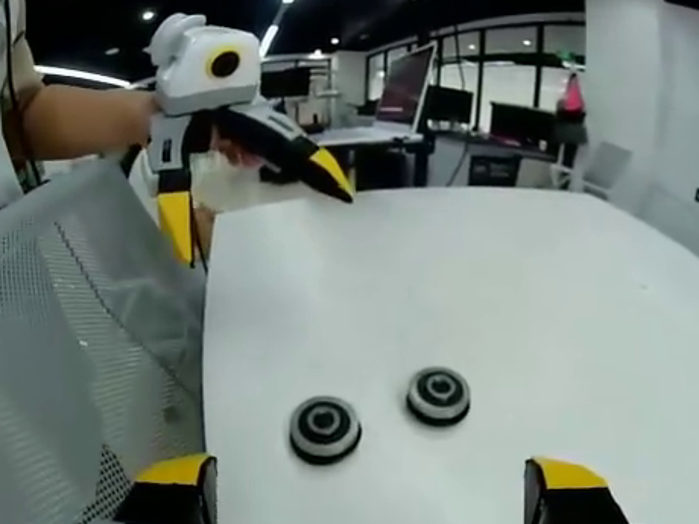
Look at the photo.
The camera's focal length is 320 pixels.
Is the point at (596, 388) less than 4 in away from where the picture was taken? -> no
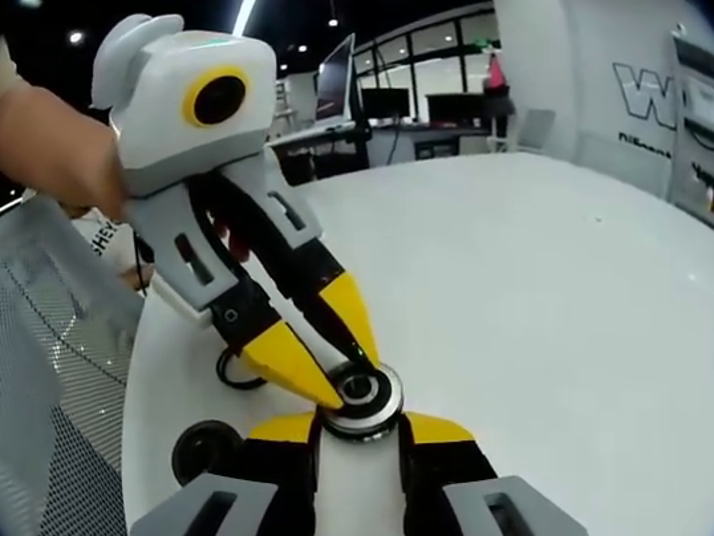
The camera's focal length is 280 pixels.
Is the point at (519, 199) less than 10 in away from where the picture was taken? -> no
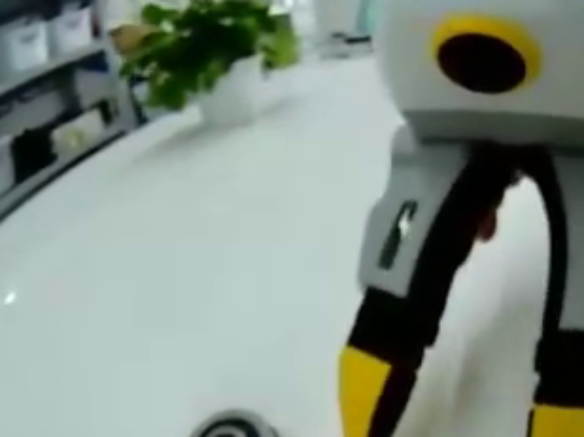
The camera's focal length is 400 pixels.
Is the point at (382, 405) less than 3 in away from where the picture was taken? -> no
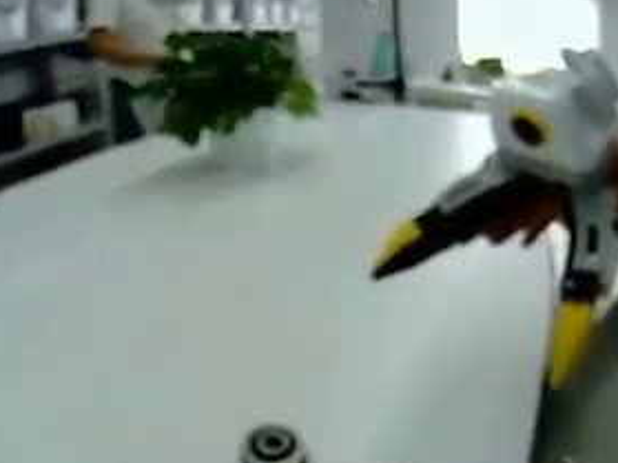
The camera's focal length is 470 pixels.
Is the point at (58, 371) less than 33 in away from where the picture was taken? -> yes
